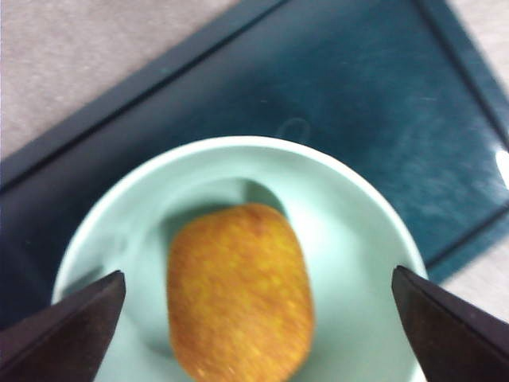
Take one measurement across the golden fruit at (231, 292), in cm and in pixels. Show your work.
Actual size ≈ 5.4 cm
Edge pixels: (167, 292), (310, 292)
Size in pixels = 310 - 167 = 143 px
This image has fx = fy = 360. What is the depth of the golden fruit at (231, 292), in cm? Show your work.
Distance = focal length · actual size / size in pixels = 360 · 5.4 / 143 = 13.6 cm
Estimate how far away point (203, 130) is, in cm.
17.2
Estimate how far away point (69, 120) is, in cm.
16.6
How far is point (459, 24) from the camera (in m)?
0.174
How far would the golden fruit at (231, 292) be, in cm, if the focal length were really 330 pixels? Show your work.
Distance = focal length · actual size / size in pixels = 330 · 5.4 / 143 = 12.5 cm
